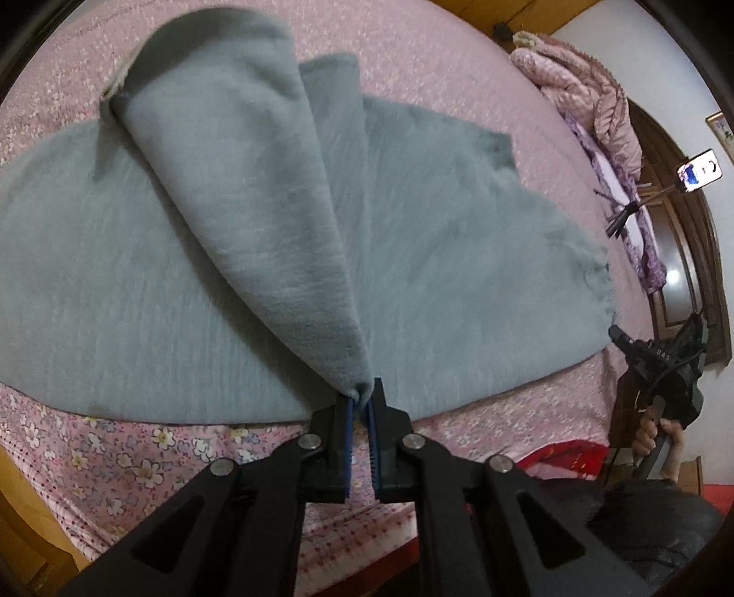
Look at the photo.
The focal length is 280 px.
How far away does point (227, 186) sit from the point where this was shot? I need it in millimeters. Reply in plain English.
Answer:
Relative to the camera, point (227, 186) sits at a depth of 91 millimeters.
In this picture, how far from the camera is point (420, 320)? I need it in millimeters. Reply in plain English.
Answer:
The distance from the camera to point (420, 320) is 137 millimeters.
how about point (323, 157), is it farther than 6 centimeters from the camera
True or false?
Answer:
True
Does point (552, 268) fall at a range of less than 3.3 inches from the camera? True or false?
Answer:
False
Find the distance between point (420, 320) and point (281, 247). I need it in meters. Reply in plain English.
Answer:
Between point (420, 320) and point (281, 247), the distance is 0.076 meters.
